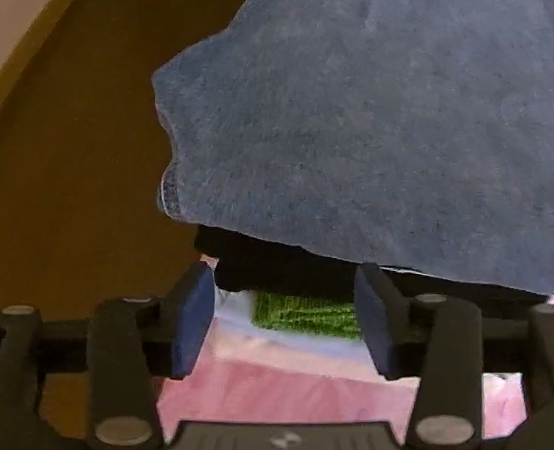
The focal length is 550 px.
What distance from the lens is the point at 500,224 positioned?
0.894ft

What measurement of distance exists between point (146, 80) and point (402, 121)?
3.705 ft

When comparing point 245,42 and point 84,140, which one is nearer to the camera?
point 245,42

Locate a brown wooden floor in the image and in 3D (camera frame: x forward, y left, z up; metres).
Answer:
(54,144), at (1.232, 0.527, 0.179)

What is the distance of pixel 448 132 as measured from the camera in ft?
0.964

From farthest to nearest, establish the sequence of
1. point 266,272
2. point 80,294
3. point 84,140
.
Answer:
point 84,140
point 80,294
point 266,272

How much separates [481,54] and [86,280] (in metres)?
0.939

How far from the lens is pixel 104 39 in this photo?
1387 millimetres

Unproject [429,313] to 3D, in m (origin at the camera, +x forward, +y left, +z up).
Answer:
(0.104, -0.029, -0.018)

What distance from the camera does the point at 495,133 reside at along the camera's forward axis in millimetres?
296

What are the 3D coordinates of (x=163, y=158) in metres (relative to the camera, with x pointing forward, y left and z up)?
(1.205, 0.252, 0.144)

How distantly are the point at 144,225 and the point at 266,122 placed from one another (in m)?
0.876

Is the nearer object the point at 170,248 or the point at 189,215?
the point at 189,215

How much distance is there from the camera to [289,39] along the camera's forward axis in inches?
12.91

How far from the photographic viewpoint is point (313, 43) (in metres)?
0.323

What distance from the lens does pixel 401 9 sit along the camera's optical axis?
0.341 metres

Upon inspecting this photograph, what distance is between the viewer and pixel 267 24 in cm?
34.0

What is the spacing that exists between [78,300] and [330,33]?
88.8 cm

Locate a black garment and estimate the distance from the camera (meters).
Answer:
(289, 273), 0.322 meters
